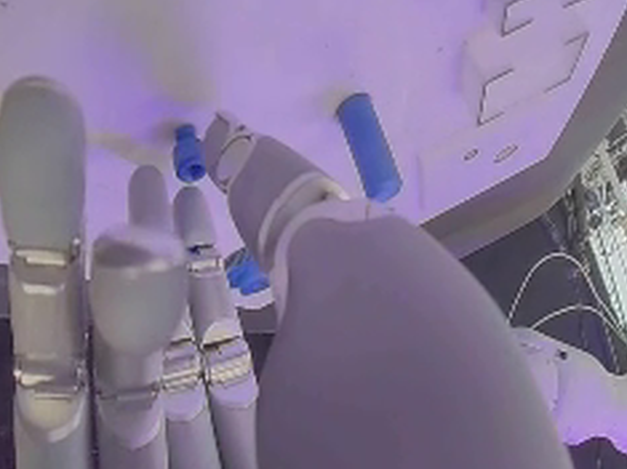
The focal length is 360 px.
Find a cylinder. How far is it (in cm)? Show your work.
Location: (356, 115)
Edges: (351, 98), (387, 198)
Apparent size = √((387 - 351)² + (198 - 98)²) = 106 px
Real size ≈ 4.1 cm
Distance = focal length × real size / apparent size = 360 × 4.1 / 106 = 13.9 cm
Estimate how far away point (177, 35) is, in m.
0.11
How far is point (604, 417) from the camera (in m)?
0.39
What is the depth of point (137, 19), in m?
0.10
